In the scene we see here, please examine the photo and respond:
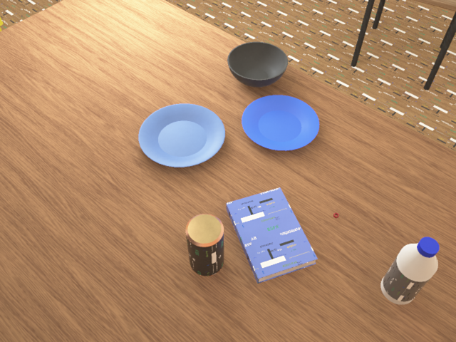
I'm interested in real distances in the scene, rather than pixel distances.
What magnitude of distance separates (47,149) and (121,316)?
456 millimetres

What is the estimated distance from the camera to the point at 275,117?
1.101 meters

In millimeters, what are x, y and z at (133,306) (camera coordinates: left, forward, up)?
(171, 809, -245)

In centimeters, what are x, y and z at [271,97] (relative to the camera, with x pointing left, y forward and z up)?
(-11.0, 112.6, 18.4)

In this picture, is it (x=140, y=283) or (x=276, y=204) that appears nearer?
(x=140, y=283)

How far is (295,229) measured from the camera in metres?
0.885

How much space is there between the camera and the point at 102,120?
1100 mm

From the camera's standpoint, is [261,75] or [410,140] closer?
[410,140]

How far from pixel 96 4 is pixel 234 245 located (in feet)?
3.140

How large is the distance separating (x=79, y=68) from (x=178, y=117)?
34.6 centimetres

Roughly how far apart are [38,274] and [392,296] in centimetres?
65.7

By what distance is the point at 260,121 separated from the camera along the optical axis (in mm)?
1093

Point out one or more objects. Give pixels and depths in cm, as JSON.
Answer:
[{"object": "bowl", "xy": [257, 63], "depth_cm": 122.3}, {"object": "plate", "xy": [182, 135], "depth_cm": 106.5}]

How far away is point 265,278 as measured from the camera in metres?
0.838

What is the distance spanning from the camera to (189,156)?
1022mm

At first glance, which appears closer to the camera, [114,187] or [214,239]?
[214,239]

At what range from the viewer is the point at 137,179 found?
98.8 centimetres

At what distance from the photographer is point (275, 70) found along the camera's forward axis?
1.199 metres
